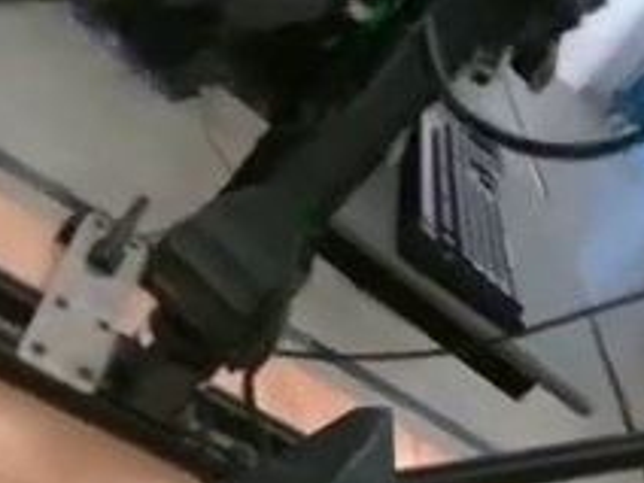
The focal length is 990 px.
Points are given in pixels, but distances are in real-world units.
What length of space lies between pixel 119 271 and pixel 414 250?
0.321m

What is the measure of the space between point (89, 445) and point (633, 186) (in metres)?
4.420

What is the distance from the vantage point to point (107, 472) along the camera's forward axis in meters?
0.625

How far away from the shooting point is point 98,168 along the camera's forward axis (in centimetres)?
263.9

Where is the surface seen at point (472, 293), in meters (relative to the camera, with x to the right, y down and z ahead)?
(0.151, 0.052, 0.975)

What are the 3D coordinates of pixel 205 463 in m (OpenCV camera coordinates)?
(-0.072, 0.144, 0.662)

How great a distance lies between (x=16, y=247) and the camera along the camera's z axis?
2.417ft

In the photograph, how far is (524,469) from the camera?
670 mm

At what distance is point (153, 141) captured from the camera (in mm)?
2948

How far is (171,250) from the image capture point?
24.82 inches

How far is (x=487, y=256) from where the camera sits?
1022 millimetres

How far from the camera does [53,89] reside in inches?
111.08

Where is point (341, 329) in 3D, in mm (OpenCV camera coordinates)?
(22, 82, 930)

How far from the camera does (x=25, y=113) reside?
8.645ft
